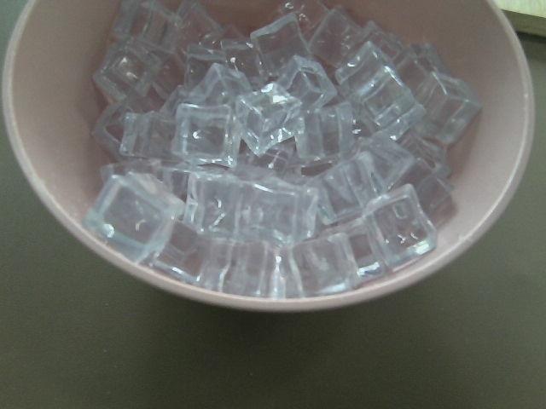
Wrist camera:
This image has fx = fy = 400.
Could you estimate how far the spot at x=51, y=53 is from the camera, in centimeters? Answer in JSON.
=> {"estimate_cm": 16.5}
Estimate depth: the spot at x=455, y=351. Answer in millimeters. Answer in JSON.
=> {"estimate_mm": 209}
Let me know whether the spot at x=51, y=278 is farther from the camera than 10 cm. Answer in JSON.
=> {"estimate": true}
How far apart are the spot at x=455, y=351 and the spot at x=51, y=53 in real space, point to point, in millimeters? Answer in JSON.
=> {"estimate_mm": 239}
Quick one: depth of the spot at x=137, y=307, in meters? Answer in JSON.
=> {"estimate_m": 0.207}
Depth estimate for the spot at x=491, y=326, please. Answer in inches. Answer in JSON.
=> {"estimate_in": 8.5}
